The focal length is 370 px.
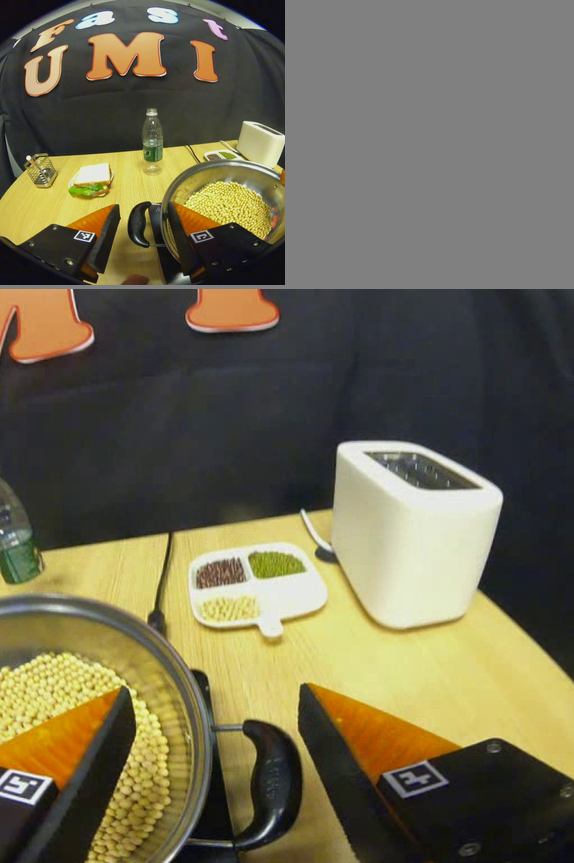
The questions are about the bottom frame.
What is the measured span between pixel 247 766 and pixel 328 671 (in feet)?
0.403

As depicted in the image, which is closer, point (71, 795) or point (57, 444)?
point (71, 795)

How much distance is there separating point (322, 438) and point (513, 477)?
0.468 m

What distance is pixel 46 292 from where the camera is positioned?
28.1cm

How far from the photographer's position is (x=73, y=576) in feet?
1.444

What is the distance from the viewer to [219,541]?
51.7 centimetres

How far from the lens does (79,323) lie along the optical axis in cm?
35.0

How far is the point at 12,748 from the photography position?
0.252 ft

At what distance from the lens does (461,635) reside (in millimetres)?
340

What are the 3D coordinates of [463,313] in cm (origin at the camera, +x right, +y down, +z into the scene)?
(41.8, -57.4, 47.7)

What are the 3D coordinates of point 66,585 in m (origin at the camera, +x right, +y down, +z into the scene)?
(-0.289, 0.022, 0.413)

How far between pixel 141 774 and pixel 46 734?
10.6 cm

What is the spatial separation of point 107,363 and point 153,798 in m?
0.619

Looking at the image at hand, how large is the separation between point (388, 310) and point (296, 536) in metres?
0.505

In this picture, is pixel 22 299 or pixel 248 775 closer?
pixel 248 775

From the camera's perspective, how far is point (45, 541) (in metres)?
0.573

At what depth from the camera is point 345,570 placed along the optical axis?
42.2cm

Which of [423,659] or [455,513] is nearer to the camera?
[455,513]

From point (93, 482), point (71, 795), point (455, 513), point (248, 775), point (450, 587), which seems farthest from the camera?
point (93, 482)

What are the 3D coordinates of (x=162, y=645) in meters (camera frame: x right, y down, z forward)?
(-0.069, 0.046, 0.191)

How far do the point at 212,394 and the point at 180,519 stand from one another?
265mm

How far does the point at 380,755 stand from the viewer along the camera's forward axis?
3.75 inches

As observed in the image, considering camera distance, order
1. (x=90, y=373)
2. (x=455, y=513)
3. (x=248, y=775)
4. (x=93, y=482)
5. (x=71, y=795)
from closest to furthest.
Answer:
(x=71, y=795) → (x=248, y=775) → (x=455, y=513) → (x=90, y=373) → (x=93, y=482)
